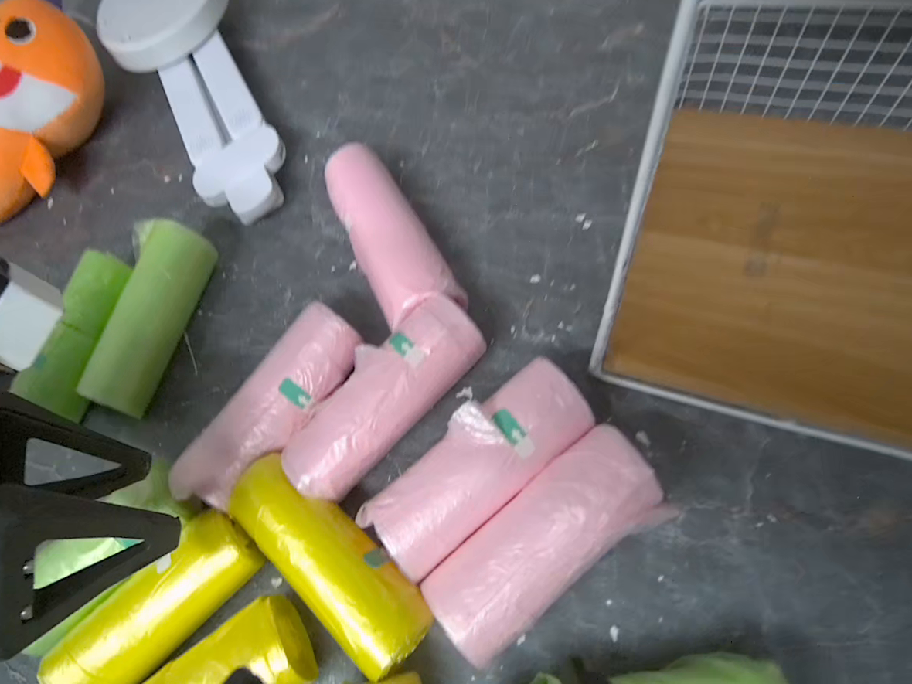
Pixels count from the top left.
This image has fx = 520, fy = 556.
[request] What's the pink roll at pixel x=503, y=440's width? Answer in inches.
[reply] approximately 1.9 inches
[request] Which one's nearer, the pink roll at pixel x=503, y=440 or the green roll at pixel x=178, y=256?
[reply] the pink roll
[request] Give me the longest visible dimension of the yellow roll at pixel x=353, y=588. Answer in inches.
[reply] approximately 5.1 inches
[request] How long is the pink roll at pixel x=503, y=440? Answer in inches.
[reply] approximately 5.1 inches
[request] How long does the green roll at pixel x=178, y=256 measure from end to end? Answer in inches.
[reply] approximately 5.2 inches
